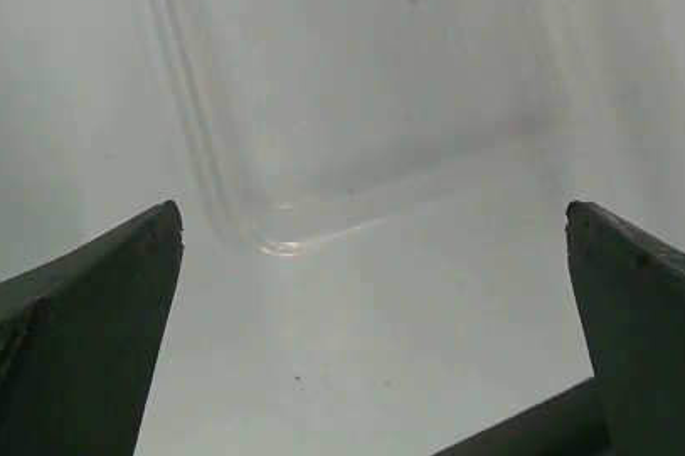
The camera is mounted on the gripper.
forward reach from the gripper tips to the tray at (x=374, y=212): 11 cm
